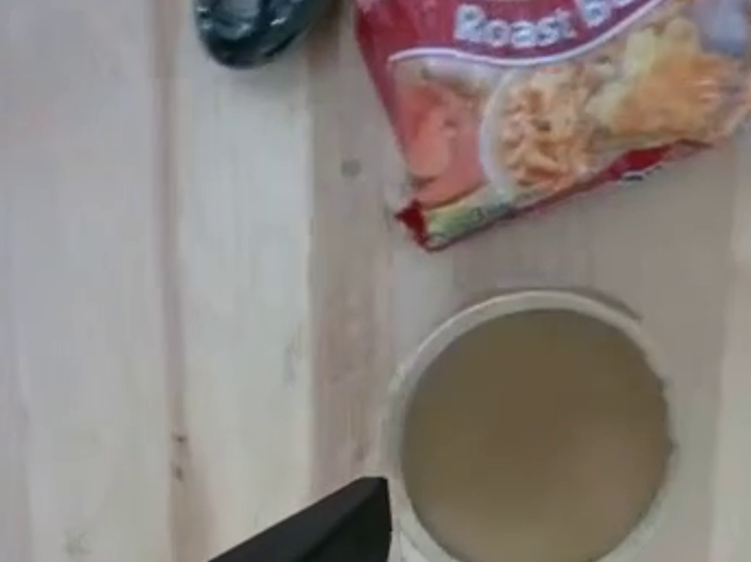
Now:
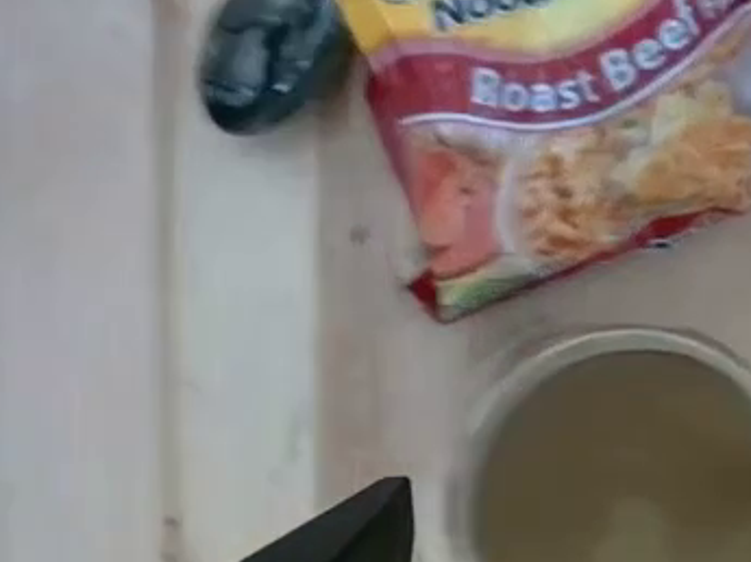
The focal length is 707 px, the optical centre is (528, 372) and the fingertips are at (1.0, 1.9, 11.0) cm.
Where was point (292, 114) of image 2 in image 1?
[285, 48]
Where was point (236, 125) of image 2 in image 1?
[232, 59]
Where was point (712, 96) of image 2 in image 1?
[680, 34]
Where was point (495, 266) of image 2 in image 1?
[477, 196]
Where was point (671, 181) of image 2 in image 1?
[643, 115]
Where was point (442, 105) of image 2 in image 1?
[428, 41]
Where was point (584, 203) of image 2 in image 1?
[562, 136]
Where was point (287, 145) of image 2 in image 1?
[281, 79]
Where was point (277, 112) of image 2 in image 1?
[271, 46]
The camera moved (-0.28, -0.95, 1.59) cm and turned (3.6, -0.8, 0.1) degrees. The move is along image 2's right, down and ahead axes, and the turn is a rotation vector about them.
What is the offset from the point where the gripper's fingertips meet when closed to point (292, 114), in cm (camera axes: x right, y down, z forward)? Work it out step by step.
Match in image 1: (285, 48)
Lens distortion: small, but the shift is too small to rely on once the turn is undone
Estimated depth ≈ 19.3 cm
Right of the camera = (x - centre x) · depth / focal length = (292 - 528) · 19.3 / 707 = -6.4 cm
Down from the camera = (y - centre y) · depth / focal length = (114 - 372) · 19.3 / 707 = -7.0 cm
From the fingertips = (right, down, depth) - fingertips = (-6.4, -7.0, 19.3) - (1.0, 1.9, 11.0) = (-7.4, -8.9, 8.3) cm
Between the fingers? no
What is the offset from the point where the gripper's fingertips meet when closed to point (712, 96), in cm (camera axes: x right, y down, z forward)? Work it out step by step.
Match in image 1: (680, 34)
Lens distortion: small
With the camera's turn undone = (680, 34) rotated by (-3.6, 0.8, -0.1) degrees = (686, 86)
Parallax in x = 686 - 712 = -26 px
Pixels from centre = 686 - 528 = 158 px
Depth = (focal length · move right - pixels from centre · move ahead) / parallax = (707 · (-0.28) - 158 · 1.59) / (-26) = (-197.96 - 251.22) / (-26) = -449.18 / (-26) = 17.3 cm
Right of the camera = (x - centre x) · depth / focal length = (712 - 528) · 17.3 / 707 = 4.5 cm
Down from the camera = (y - centre y) · depth / focal length = (96 - 372) · 17.3 / 707 = -6.8 cm
From the fingertips = (right, down, depth) - fingertips = (4.5, -6.8, 17.3) - (1.0, 1.9, 11.0) = (3.5, -8.7, 6.3) cm
Between the fingers? no
